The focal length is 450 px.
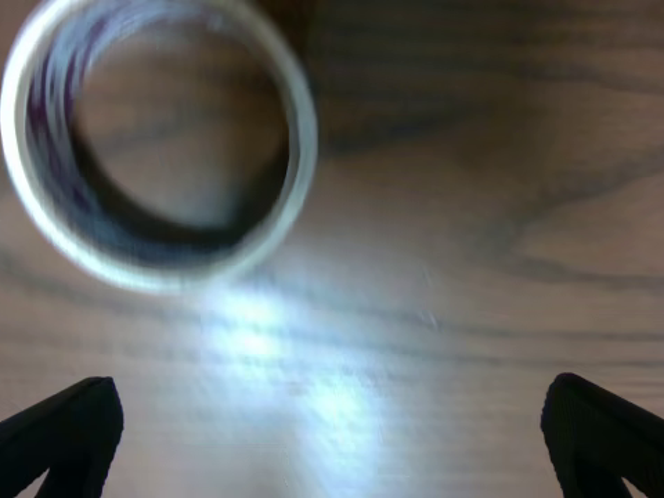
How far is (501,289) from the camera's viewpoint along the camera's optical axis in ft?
0.531

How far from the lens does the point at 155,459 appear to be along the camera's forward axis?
0.179 meters

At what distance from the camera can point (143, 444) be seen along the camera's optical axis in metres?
0.178

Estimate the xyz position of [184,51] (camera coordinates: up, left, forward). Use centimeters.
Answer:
(6.4, 4.8, 14.5)

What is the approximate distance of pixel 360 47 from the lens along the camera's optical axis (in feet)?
0.472

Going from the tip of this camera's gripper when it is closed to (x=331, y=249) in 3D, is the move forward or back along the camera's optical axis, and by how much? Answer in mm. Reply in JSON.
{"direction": "forward", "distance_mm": 64}

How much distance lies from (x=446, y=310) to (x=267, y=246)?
0.225 feet

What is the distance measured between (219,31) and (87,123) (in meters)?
0.054

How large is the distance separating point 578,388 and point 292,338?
0.103 metres

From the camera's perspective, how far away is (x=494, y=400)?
17.2 centimetres

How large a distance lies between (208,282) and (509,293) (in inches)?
4.30

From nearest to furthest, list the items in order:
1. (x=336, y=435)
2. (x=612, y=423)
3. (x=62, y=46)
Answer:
1. (x=612, y=423)
2. (x=62, y=46)
3. (x=336, y=435)

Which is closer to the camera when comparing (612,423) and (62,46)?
(612,423)

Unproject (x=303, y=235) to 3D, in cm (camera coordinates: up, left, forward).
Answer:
(0.5, 1.0, 15.8)

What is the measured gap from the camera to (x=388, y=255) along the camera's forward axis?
15.9 centimetres

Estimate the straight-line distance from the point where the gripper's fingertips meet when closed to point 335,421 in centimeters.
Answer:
8.6

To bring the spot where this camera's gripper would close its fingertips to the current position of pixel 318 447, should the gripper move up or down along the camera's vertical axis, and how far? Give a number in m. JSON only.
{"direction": "down", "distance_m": 0.044}

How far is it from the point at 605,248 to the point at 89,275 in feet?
0.608

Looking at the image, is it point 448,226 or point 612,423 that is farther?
point 448,226

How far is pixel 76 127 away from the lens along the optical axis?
15.0cm

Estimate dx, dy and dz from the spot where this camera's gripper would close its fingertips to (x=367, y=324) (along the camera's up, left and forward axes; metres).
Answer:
(0.007, -0.014, 0.071)

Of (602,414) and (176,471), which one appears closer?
(602,414)

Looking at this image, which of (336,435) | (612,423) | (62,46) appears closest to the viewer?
(612,423)

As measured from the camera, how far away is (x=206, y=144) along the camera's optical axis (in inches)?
5.96

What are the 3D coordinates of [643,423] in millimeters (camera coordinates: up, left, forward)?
(-27, -48, 69)

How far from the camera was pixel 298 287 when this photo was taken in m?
0.162

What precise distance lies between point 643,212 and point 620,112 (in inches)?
1.40
